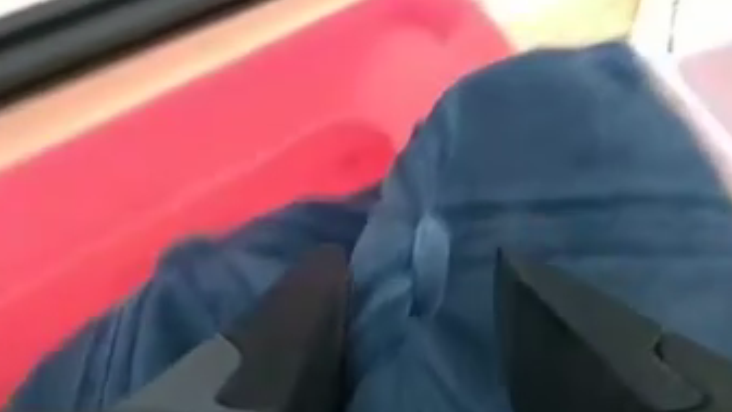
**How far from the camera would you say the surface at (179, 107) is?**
Its depth is about 20.9 cm.

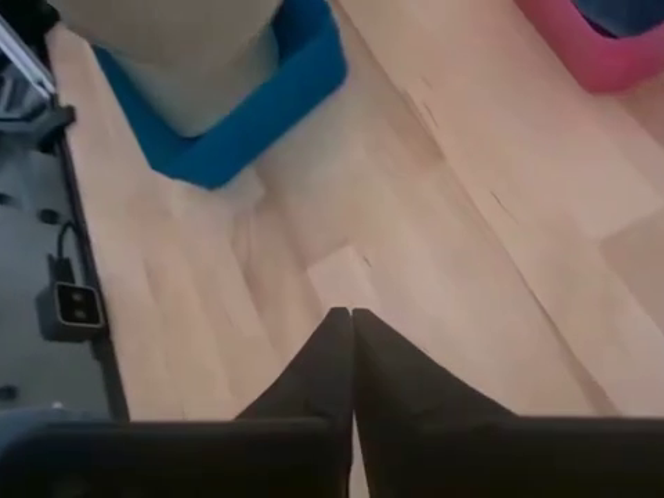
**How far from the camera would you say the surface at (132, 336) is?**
Its depth is about 40.6 cm.

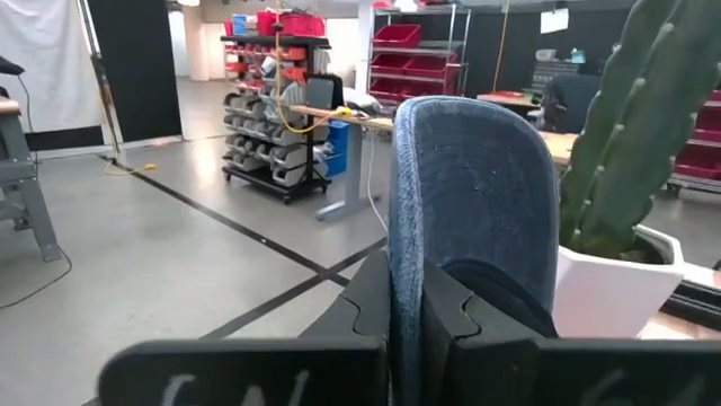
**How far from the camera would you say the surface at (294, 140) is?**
Its depth is about 290.3 cm.

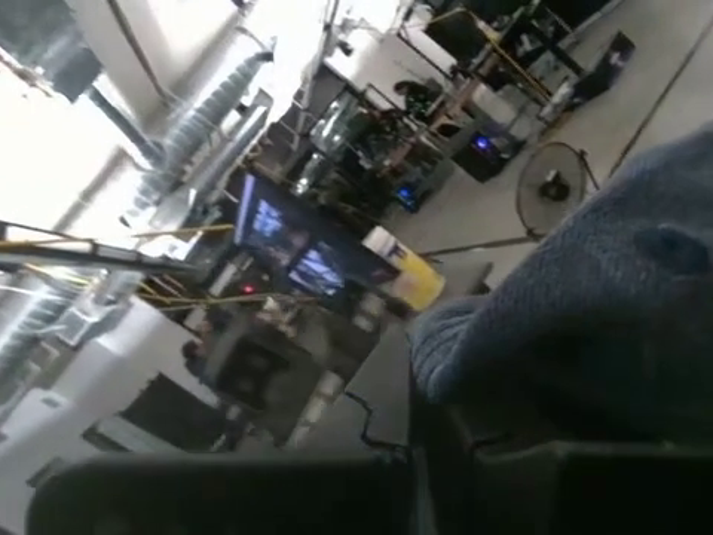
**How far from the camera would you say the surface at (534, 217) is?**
Its depth is about 287.9 cm.

